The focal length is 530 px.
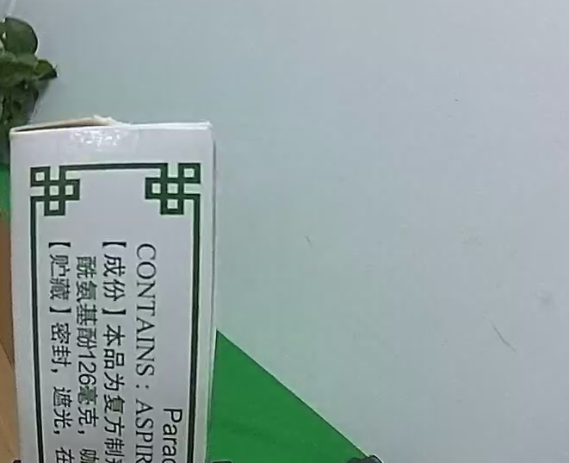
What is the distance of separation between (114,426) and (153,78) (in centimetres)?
91.7

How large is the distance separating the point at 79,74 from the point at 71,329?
3.438 feet

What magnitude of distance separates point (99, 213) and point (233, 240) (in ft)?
2.522

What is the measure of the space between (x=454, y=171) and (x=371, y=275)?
192 millimetres

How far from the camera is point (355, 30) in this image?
2.536 ft

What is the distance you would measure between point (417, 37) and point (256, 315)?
499 millimetres

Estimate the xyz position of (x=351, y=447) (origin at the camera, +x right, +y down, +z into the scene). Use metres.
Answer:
(0.111, 0.308, 0.740)

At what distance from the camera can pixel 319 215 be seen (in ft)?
2.617

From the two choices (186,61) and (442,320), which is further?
(186,61)

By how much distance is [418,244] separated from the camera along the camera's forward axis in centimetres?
73.4

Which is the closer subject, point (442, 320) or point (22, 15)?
point (442, 320)

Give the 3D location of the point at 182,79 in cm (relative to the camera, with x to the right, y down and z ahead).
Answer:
(-16.5, -27.0, 90.5)

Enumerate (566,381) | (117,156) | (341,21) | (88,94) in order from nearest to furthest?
(117,156)
(566,381)
(341,21)
(88,94)

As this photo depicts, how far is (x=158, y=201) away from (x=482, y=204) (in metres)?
0.670

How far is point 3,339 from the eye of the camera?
40.4 centimetres

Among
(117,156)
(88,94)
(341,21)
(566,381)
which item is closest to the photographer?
(117,156)

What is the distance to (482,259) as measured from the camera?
0.694 m

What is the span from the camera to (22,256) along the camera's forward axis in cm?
9.2

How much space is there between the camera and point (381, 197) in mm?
758

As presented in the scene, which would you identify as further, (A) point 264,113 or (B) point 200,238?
(A) point 264,113

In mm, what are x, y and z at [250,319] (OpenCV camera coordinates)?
(-53, 139, 844)

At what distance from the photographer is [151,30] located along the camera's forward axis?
0.934 meters

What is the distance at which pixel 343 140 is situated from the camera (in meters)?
0.782
